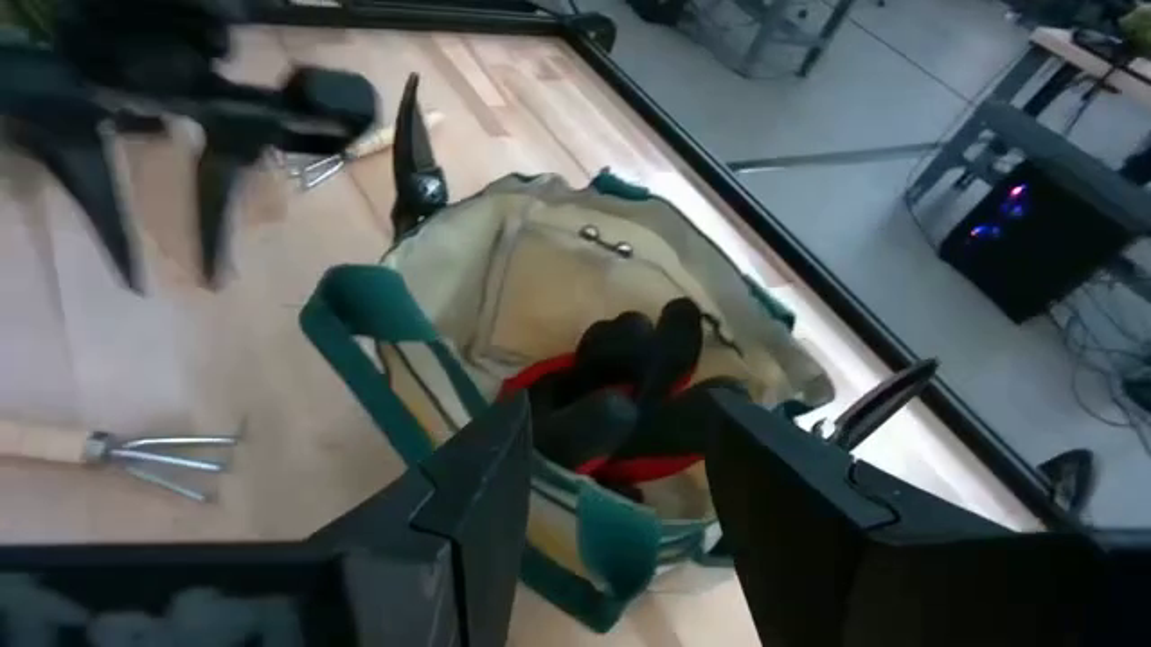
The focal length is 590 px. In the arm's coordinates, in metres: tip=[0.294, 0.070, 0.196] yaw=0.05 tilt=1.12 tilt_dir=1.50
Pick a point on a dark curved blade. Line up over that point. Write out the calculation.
Dark curved blade: at (421, 186)
Going straight down, the gripper lands at: (536, 580)
Offset right in the image ≈ -0.061 m
Offset up in the image ≈ 0.157 m
Image right, in the arm's axes = (cos(yaw), sin(yaw)) = (cos(0.05), sin(0.05)) = (0.999, 0.050)
Image up, in the arm's axes = (-sin(yaw), cos(yaw)) = (-0.050, 0.999)
Move = offset right · image right + offset up · image up = -0.061 · (0.999, 0.050) + 0.157 · (-0.050, 0.999) = (-0.069, 0.154) m
Goal = tip + move = (0.294, 0.070) + (-0.069, 0.154) = (0.225, 0.224) m
Length of the move = √((-0.069)² + 0.154²) = 0.169 m
Already lined up (within 0.02 m)? 0.169 ≥ 0.02, so no
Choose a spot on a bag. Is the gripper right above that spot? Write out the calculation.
Bag: at (542, 257)
Going straight down, the gripper lands at: (536, 580)
Offset right in the image ≈ 0.001 m
Offset up in the image ≈ 0.173 m
Image right, in the arm's axes = (cos(yaw), sin(yaw)) = (cos(0.05), sin(0.05)) = (0.999, 0.050)
Image up, in the arm's axes = (-sin(yaw), cos(yaw)) = (-0.050, 0.999)
Move = offset right · image right + offset up · image up = 0.001 · (0.999, 0.050) + 0.173 · (-0.050, 0.999) = (-0.008, 0.173) m
Goal = tip + move = (0.294, 0.070) + (-0.008, 0.173) = (0.286, 0.243) m
Length of the move = √((-0.008)² + 0.173²) = 0.173 m
Lined up (within 0.02 m)? 0.173 ≥ 0.02, so no
